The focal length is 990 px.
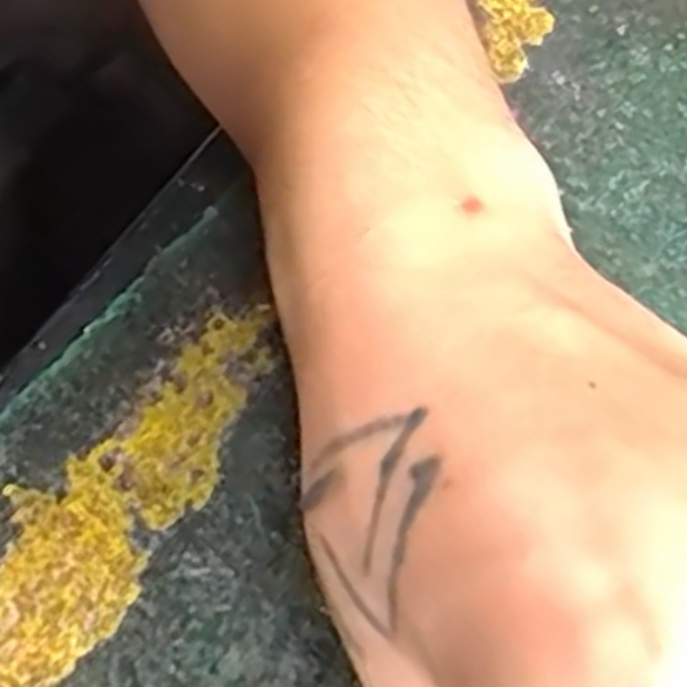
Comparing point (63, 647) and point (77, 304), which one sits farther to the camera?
point (77, 304)

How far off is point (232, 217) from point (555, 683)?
155mm

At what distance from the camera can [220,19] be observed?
0.685 ft

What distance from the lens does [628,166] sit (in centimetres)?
25.2

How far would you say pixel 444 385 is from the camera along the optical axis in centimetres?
14.9

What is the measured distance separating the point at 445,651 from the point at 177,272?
0.433 feet

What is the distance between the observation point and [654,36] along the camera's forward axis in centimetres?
26.5

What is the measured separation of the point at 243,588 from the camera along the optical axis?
22.2 cm

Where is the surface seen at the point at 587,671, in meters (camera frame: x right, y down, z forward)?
(0.029, 0.038, 0.121)

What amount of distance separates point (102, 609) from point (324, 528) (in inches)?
3.18

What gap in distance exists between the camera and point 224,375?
237 millimetres

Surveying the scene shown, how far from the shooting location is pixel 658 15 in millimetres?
267

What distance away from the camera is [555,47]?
0.266 metres

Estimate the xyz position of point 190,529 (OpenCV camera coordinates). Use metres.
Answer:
(-0.032, 0.039, 0.227)

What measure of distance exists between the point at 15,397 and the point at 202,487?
47 millimetres

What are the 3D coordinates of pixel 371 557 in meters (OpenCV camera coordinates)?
(0.005, 0.030, 0.151)

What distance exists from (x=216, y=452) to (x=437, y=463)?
98 mm

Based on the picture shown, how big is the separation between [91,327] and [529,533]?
5.54 inches

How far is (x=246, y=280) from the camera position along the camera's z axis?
245 mm
